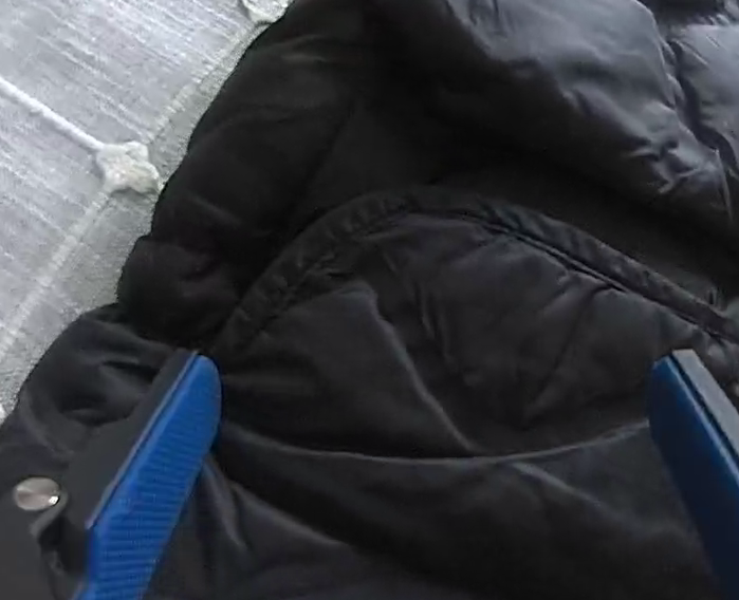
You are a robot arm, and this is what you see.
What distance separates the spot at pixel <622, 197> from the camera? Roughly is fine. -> 14 cm
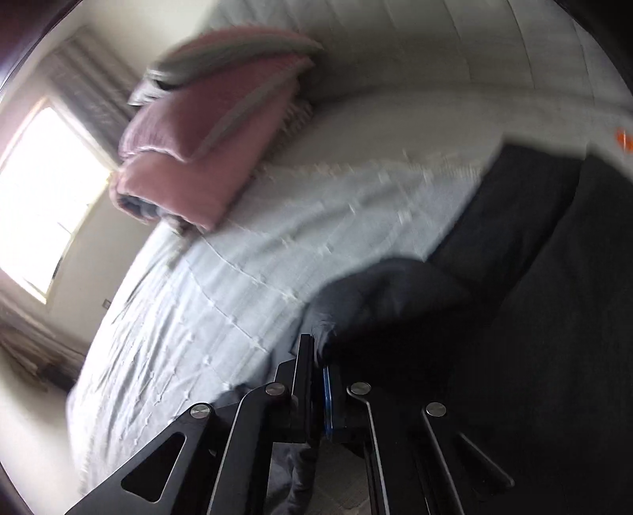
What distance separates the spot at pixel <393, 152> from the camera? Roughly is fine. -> 30 cm
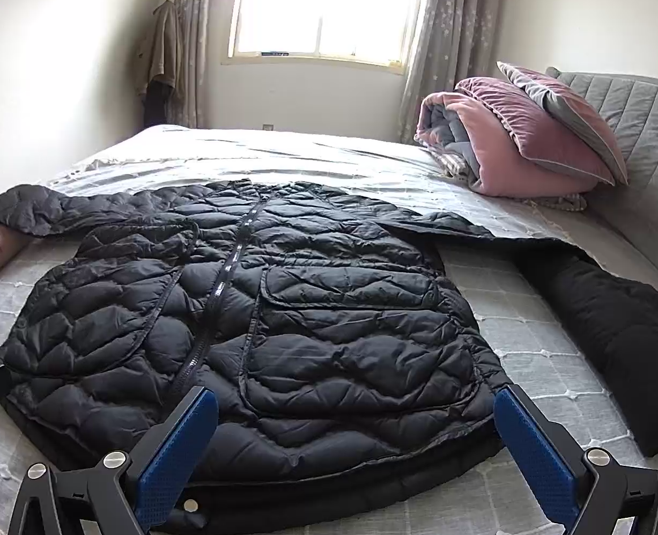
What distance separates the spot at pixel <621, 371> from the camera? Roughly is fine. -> 25 cm
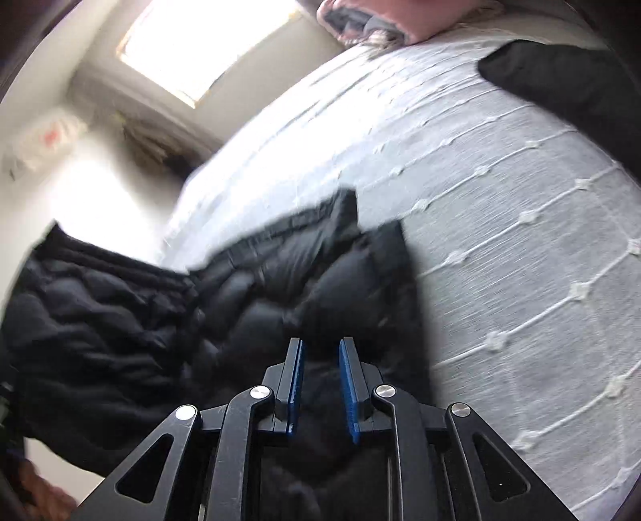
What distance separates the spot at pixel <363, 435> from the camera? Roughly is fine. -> 6 cm
